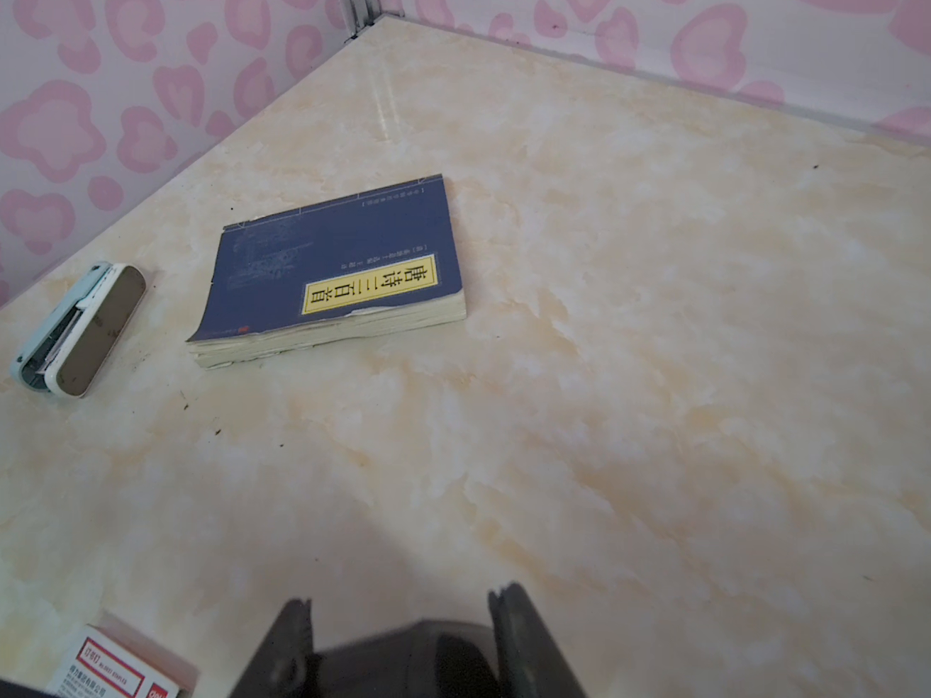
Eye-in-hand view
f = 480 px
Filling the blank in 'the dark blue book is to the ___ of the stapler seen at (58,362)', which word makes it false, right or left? Left
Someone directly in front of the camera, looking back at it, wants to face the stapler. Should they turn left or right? Right
